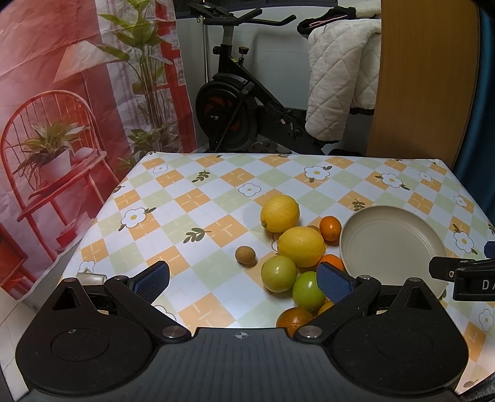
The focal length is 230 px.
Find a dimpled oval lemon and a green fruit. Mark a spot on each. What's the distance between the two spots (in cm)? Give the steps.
Dimpled oval lemon: pixel (279, 215), depth ≈ 33.6 cm
Green fruit: pixel (279, 272), depth ≈ 27.2 cm
Offset across the image ≈ 6.8 cm
Depth offset = 33.6 - 27.2 = 6.4 cm
Total distance = √(offset across the image² + depth offset²) = √(6.8² + 6.4²) = 9.3 cm
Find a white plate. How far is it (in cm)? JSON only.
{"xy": [387, 243], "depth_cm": 32.0}
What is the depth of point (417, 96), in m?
0.46
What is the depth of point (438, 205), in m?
0.37
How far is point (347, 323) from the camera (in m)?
0.06
